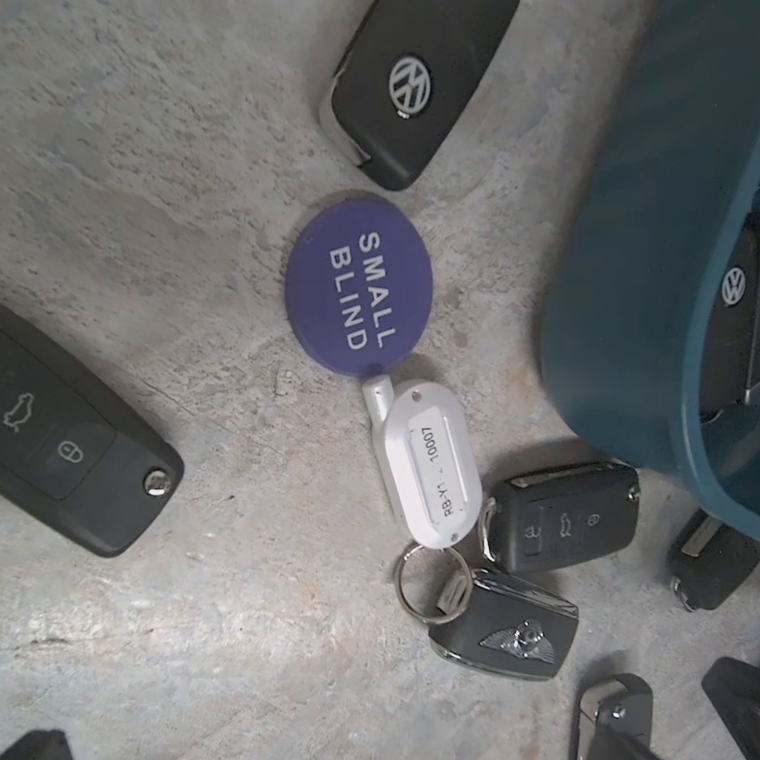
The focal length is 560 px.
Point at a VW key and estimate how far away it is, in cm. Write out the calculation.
Location: (421, 51)
Endpoints: (367, 12), (481, 79)
Size in pixels = sqrt((481 - 367)^2 + (79 - 12)^2) = 132 px
True size ≈ 3.4 cm
Distance = focal length * true size / size in pixels = 560 * 3.4 / 132 = 14.4 cm
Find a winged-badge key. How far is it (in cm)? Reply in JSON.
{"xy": [510, 640], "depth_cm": 19.6}
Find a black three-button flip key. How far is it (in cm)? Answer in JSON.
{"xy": [34, 421], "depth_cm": 12.5}
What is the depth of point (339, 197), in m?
0.157
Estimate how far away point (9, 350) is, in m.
0.121
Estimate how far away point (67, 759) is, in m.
0.094
